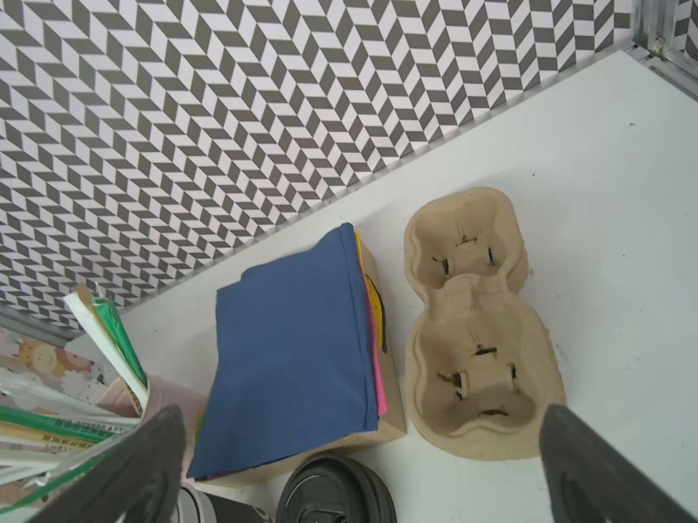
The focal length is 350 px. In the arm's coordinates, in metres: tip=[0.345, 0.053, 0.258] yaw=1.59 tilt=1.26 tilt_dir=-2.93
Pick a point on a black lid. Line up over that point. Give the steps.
Black lid: pixel (335, 494)
Going straight down, the gripper lands at: (519, 516)
Gap right in the picture: about -0.124 m
Gap up in the picture: about 0.013 m
Picture right, in the arm's axes = (cos(yaw), sin(yaw)) = (cos(1.59), sin(1.59)) = (-0.019, 1.000)
Picture up, in the arm's axes = (-sin(yaw), cos(yaw)) = (-1.000, -0.019)
Move = gap right * picture right + gap up * picture up = -0.124 * (-0.019, 1.000) + 0.013 * (-1.000, -0.019) = (-0.011, -0.124) m
Goal = tip + move = (0.345, 0.053) + (-0.011, -0.124) = (0.334, -0.071) m
Length of the move = sqrt((-0.011)^2 + (-0.124)^2) = 0.124 m
Already lined up (within 0.02 m)? 0.124 >= 0.02, so no
